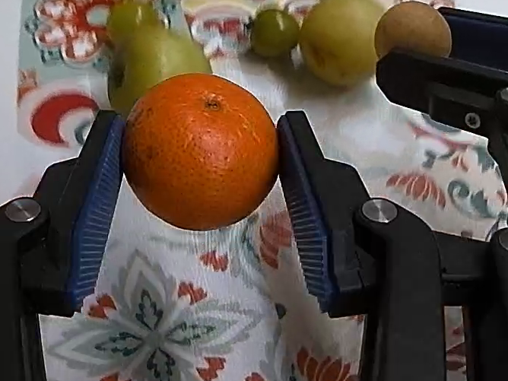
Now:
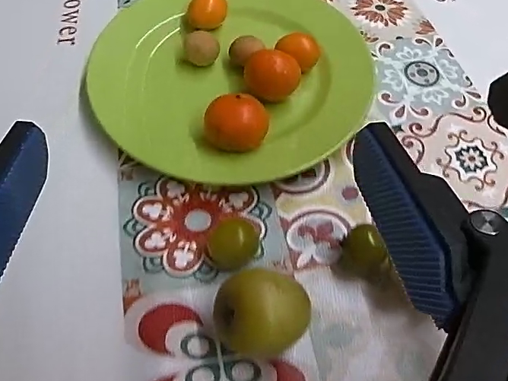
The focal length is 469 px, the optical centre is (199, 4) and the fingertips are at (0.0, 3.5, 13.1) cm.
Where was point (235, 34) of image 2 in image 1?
out of view
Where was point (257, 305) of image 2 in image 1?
[147, 48]
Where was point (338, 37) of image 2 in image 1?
out of view
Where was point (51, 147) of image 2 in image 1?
out of view
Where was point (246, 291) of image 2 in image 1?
[136, 41]
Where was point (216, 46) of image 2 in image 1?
out of view
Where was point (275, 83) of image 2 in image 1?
out of view
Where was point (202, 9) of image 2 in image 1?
out of view
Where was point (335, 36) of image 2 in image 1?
out of view
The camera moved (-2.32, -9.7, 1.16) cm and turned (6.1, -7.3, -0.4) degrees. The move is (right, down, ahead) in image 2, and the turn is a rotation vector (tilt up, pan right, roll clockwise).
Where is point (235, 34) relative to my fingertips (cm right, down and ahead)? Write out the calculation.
Same point in image 1: out of view, so can't triangulate
Depth by eye ~ 39.5 cm
Right of the camera = (x - centre x) * depth / focal length = (235 - 199) * 39.5 / 469 = 3.0 cm
Down from the camera = (y - centre y) * depth / focal length = (34 - 4) * 39.5 / 469 = 2.5 cm
From the fingertips = (right, down, depth) - fingertips = (3.0, 2.5, 39.5) - (0.0, 3.5, 13.1) = (3.0, -1.0, 26.4) cm
Is that point where the fingertips would close? no
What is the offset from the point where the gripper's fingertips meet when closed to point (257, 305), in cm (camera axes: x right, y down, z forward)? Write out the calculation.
Same point in image 1: (147, 48)
Lens distortion: too large to triangulate
Depth by eye ~ 18.0 cm
Right of the camera ~ 2.6 cm
Down from the camera ~ 13.7 cm
From the fingertips = (right, down, depth) - fingertips = (2.6, 13.7, 18.0) - (0.0, 3.5, 13.1) = (2.6, 10.2, 4.9) cm
Is that point where the fingertips would close? no
